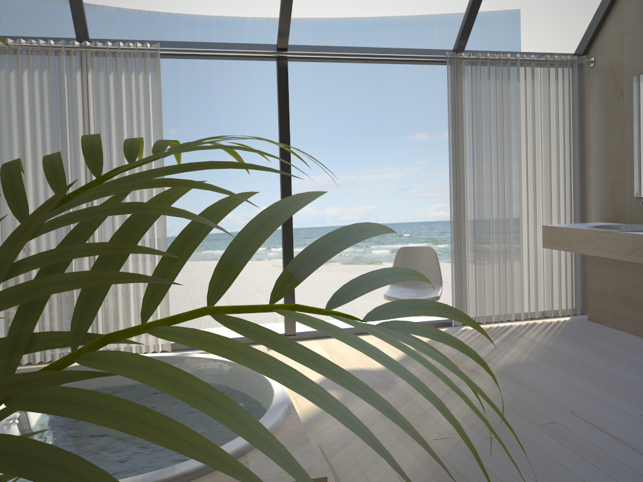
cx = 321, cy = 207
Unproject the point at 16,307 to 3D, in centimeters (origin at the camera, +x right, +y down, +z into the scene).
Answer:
(-197, 65, 358)

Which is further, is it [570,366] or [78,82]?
[78,82]

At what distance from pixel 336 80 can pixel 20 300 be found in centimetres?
1449

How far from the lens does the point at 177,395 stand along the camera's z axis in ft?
0.82

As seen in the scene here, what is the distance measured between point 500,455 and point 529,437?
227 millimetres

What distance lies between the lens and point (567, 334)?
4.01 meters

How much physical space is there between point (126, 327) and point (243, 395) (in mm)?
1205

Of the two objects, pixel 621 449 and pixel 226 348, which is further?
pixel 621 449

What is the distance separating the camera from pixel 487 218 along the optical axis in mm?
4289

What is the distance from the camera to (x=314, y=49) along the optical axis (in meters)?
4.06

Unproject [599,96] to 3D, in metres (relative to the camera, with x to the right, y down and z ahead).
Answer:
(2.20, -0.87, 4.38)

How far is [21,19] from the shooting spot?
39.1 feet

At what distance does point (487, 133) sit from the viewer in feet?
14.0

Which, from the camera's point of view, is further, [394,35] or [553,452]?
[394,35]

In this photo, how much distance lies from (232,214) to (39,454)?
14069 mm

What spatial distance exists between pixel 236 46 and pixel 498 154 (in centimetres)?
214

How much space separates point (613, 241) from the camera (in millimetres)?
3570

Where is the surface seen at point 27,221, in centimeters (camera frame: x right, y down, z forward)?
(-20, 1, 38)

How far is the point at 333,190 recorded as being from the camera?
1449cm

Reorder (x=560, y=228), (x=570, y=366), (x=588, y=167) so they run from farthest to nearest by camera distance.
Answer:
1. (x=588, y=167)
2. (x=560, y=228)
3. (x=570, y=366)

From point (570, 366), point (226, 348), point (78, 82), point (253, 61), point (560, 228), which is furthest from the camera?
point (253, 61)

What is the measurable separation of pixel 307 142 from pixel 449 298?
18.1 ft

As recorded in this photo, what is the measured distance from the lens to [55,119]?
3576 mm
